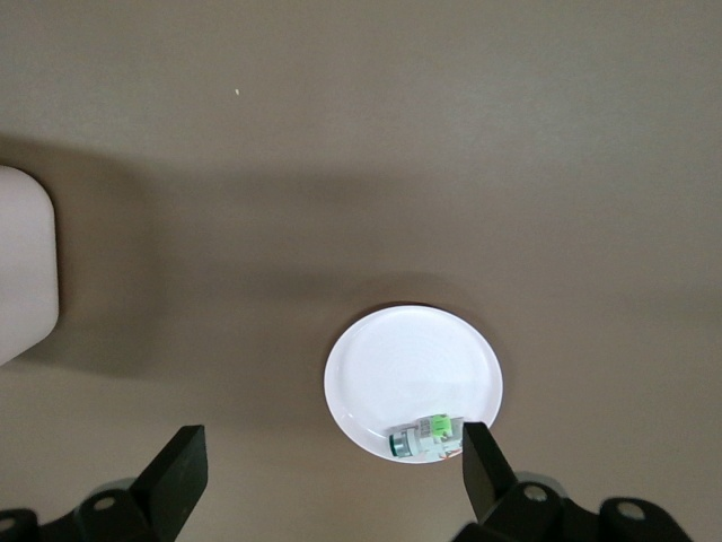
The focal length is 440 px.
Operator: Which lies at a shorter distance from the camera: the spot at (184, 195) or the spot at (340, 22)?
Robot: The spot at (340, 22) sits closer.
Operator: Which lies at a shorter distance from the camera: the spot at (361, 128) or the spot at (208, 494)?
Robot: The spot at (361, 128) sits closer.
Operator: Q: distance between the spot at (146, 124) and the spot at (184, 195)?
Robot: About 0.077 m, straight-line.
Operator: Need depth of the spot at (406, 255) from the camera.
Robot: Close to 0.436 m.
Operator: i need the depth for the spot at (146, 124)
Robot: That's 0.429 m.
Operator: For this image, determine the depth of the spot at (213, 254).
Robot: 0.459 m, roughly.
